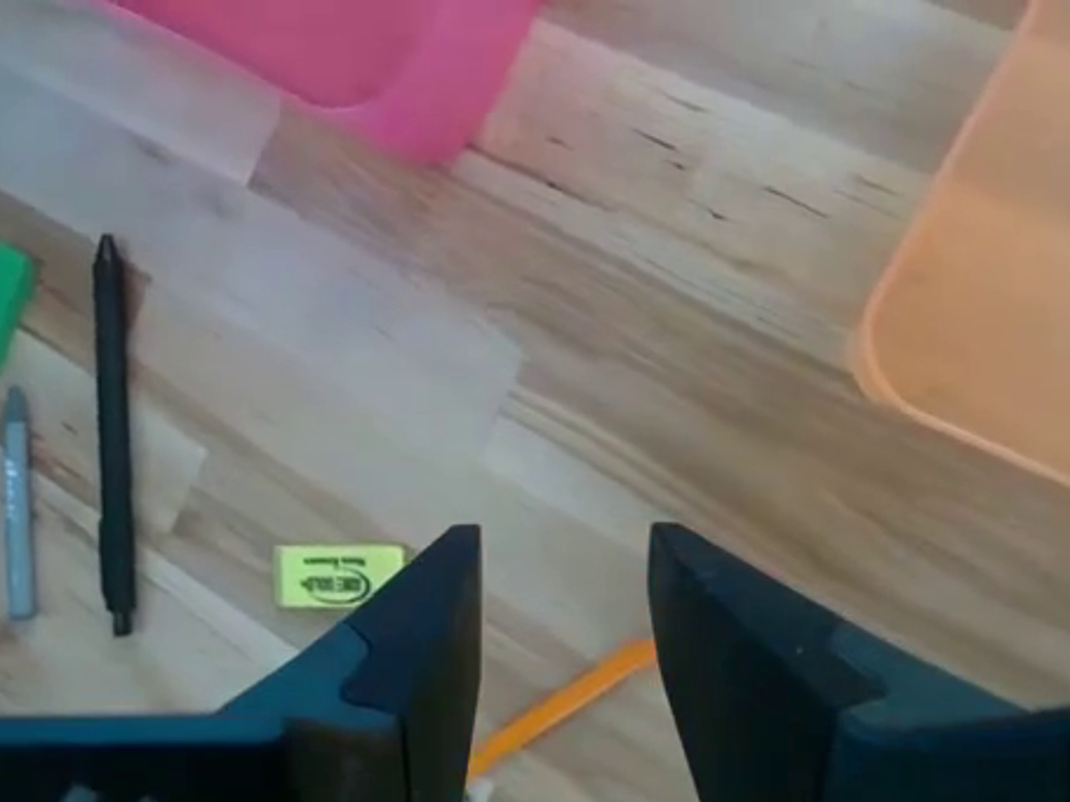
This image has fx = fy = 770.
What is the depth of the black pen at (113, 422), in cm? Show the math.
Actual size ≈ 14.6 cm
Endpoints: (109, 236), (119, 635)
Apparent size = √((119 − 109)² + (635 − 236)²) = 399 px
Distance = focal length × actual size ÷ apparent size = 770 × 14.6 ÷ 399 = 28.2 cm
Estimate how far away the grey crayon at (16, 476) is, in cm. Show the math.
Actual size ≈ 8.8 cm
Endpoints: (13, 389), (22, 619)
Apparent size = √((22 − 13)² + (619 − 389)²) = 230 px
Distance = focal length × actual size ÷ apparent size = 770 × 8.8 ÷ 230 = 29.5 cm
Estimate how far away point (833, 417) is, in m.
0.22
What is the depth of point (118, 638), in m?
0.28
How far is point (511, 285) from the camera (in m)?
0.25
